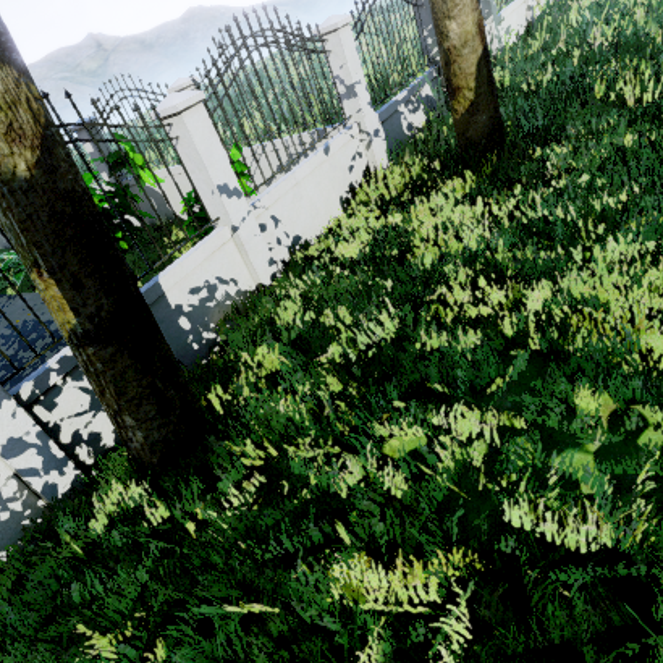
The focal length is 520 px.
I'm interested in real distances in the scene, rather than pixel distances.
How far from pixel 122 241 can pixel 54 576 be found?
7081 mm

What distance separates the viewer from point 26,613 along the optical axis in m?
3.17

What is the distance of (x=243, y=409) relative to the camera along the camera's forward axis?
14.2ft

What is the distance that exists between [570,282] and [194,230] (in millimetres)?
5646

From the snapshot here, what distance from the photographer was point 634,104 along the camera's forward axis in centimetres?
730

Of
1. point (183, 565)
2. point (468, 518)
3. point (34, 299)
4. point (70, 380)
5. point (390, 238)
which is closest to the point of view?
point (468, 518)

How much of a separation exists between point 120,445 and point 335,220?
4.22 meters

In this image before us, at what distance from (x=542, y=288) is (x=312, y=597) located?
3.07 metres

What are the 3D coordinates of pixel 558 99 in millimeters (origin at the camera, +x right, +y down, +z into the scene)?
(3468, -3507, 8183)

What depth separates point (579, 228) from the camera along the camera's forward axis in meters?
4.88

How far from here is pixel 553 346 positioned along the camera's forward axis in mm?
3814

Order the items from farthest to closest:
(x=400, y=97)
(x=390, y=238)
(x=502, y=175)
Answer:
(x=400, y=97)
(x=502, y=175)
(x=390, y=238)

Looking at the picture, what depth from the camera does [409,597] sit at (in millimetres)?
2662

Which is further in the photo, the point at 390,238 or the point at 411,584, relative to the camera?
the point at 390,238

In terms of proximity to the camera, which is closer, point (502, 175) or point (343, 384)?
point (343, 384)

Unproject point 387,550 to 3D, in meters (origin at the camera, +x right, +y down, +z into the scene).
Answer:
(0.36, 1.43, 3.25)

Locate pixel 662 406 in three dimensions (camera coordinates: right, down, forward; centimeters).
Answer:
(195, 45, 301)

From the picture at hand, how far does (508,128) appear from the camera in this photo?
7.70 m

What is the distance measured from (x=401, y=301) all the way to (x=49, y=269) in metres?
2.86

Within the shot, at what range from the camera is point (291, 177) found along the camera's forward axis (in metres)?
6.99

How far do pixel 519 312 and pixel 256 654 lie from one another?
333cm

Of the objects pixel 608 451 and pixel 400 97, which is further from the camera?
pixel 400 97

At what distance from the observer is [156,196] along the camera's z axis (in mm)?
11811
